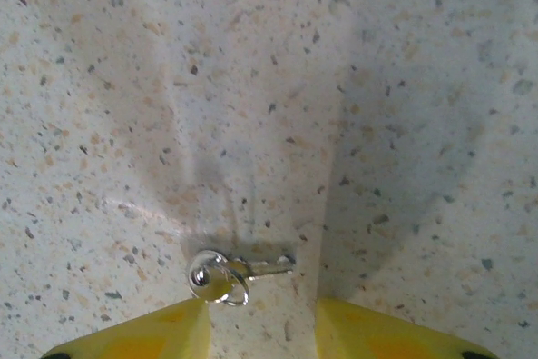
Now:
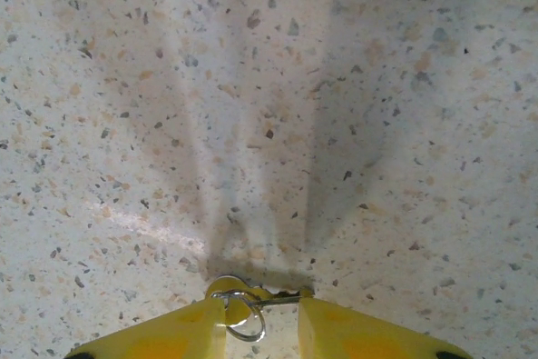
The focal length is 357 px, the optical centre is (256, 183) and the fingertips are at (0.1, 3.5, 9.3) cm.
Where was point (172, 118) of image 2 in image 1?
[104, 61]
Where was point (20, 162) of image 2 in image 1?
out of view
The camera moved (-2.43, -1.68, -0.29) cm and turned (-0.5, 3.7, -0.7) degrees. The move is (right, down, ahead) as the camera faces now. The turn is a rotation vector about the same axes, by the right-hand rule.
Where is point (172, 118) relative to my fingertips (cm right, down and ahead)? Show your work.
Match in image 1: (104, 61)
Lens distortion: small
Without the rotation = (104, 61) rotated by (0.5, -3.7, 0.7) degrees = (77, 52)
Parallax in x = 77 − 172 = -95 px
Pixels from centre = 77 − 256 = -179 px
Depth = (focal length × move right − pixels from centre × move ahead) ÷ parallax = (357 × (-2.43) − (-179) × (-0.29)) ÷ (-95) = (-867.51 − 51.91) ÷ (-95) = -919.42 ÷ (-95) = 9.7 cm
Right of the camera = (x − centre x) × depth ÷ focal length = (172 − 256) × 9.7 ÷ 357 = -2.3 cm
Down from the camera = (y − centre y) × depth ÷ focal length = (118 − 183) × 9.7 ÷ 357 = -1.8 cm
Offset = (right, down, depth) − fingertips = (-2.3, -1.8, 9.7) − (0.1, 3.5, 9.3) = (-2.4, -5.3, 0.4) cm
Is that point where the fingertips would close? no
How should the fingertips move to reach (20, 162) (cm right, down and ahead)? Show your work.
Match in image 1: out of view, so can't triangulate
Depth ≈ 10.5 cm
Right of the camera = (x − centre x) × depth ÷ focal length = (20 − 256) × 10.5 ÷ 357 = -6.9 cm
Down from the camera = (y − centre y) × depth ÷ focal length = (162 − 183) × 10.5 ÷ 357 = -0.6 cm
Offset = (right, down, depth) − fingertips = (-6.9, -0.6, 10.5) − (0.1, 3.5, 9.3) = (-7.0, -4.1, 1.2) cm
Is that point where the fingertips would close? no
